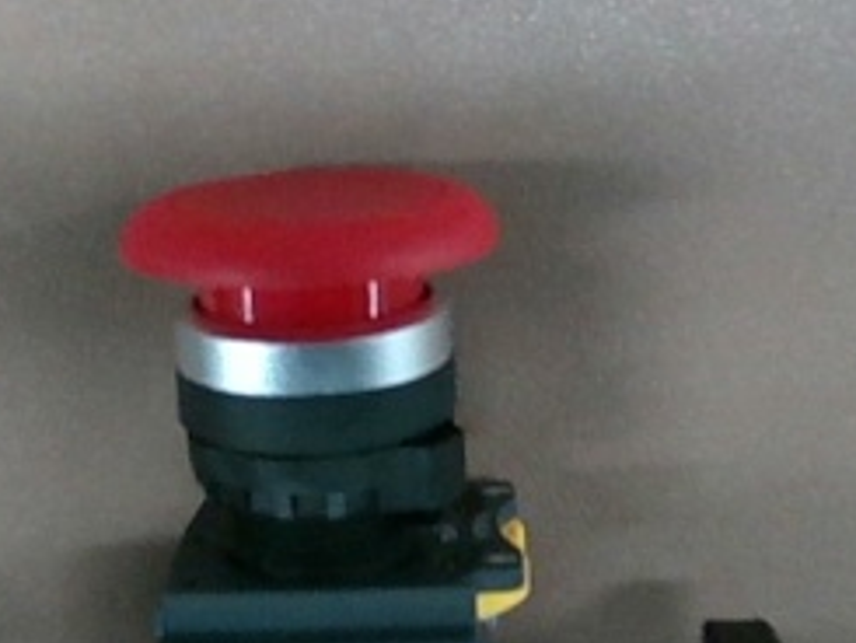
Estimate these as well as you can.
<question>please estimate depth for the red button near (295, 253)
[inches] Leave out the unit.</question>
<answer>5.4</answer>
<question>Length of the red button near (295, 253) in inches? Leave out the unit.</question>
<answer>1.5</answer>
